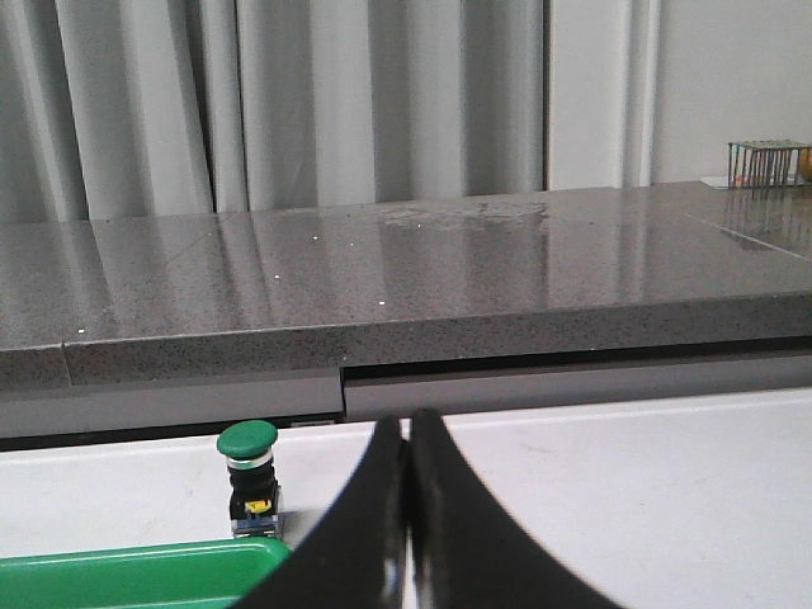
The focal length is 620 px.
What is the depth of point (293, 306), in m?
0.582
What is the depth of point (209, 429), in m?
0.567
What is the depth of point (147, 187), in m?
1.119
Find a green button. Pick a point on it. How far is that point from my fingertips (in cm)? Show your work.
Where the fingertips would meet: at (418, 461), depth ~ 11.7 cm
Green button: at (246, 438), depth ~ 40.1 cm
Ahead = object depth - fingertip depth = 40.1 - 11.7 = 28.4 cm
Right of the fingertips ~ -10.2 cm
Down from the fingertips ~ 6.3 cm
Total distance = sqrt(ahead**2 + right**2 + down**2) = sqrt(28.4**2 + (-10.2)**2 + 6.3**2) = 30.8 cm
